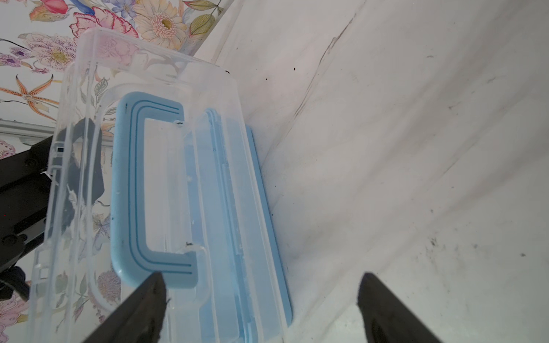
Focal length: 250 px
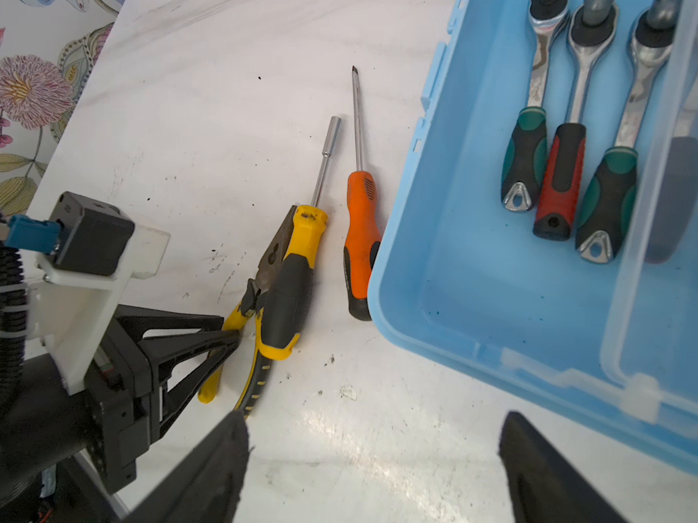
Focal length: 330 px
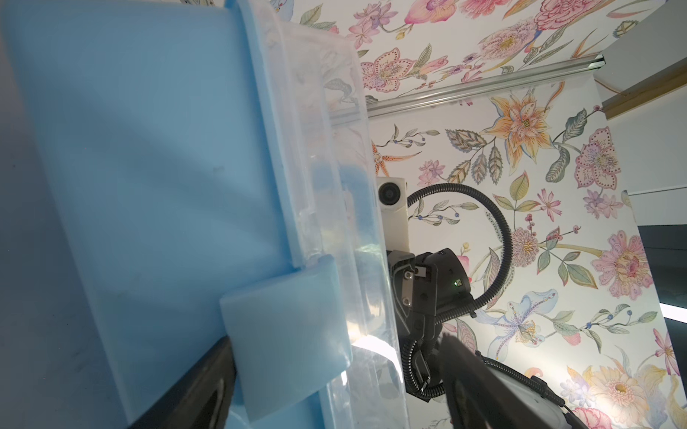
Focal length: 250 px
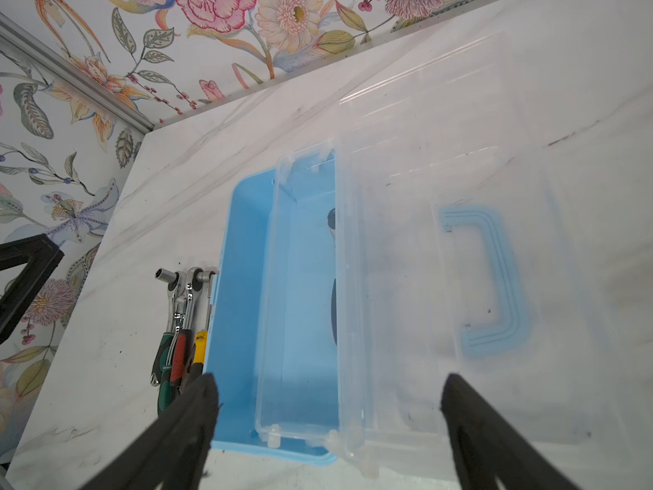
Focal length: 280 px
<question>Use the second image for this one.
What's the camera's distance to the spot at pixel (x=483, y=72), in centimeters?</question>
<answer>Around 22.9 centimeters</answer>
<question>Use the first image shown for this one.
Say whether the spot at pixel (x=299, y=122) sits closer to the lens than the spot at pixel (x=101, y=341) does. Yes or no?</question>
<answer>No</answer>
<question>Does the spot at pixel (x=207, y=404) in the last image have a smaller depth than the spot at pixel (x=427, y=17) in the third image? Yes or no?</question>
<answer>Yes</answer>
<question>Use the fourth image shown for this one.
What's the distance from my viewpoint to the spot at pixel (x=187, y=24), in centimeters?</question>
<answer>Around 48.7 centimeters</answer>
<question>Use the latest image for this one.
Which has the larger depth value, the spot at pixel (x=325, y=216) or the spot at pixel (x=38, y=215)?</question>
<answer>The spot at pixel (x=38, y=215)</answer>
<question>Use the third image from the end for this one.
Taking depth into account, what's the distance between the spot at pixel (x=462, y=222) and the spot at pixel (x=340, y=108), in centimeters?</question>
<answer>Around 14.5 centimeters</answer>
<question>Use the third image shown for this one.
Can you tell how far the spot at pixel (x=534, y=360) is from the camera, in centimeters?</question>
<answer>Around 69.6 centimeters</answer>
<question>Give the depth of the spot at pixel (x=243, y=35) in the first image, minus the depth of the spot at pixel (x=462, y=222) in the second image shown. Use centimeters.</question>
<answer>17.5 centimeters</answer>
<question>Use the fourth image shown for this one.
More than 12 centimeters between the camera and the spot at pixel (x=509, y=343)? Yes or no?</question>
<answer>Yes</answer>
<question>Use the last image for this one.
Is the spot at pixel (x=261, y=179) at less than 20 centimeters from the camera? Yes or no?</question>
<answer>No</answer>
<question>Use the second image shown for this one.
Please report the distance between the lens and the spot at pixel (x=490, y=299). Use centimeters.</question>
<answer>Around 20.8 centimeters</answer>
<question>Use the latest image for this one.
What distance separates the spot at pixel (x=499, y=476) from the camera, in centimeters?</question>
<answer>Around 6.8 centimeters</answer>
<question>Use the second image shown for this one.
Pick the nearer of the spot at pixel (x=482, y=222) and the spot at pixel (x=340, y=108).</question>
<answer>The spot at pixel (x=482, y=222)</answer>
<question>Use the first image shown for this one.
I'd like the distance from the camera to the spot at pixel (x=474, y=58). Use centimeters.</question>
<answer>Around 18.8 centimeters</answer>
